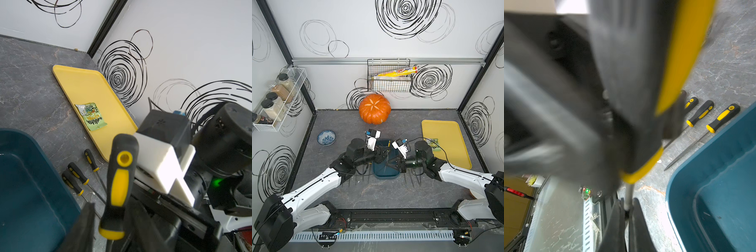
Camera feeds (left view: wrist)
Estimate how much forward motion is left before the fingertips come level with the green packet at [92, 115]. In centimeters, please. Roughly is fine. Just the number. 39
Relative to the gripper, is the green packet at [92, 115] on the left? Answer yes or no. Yes.
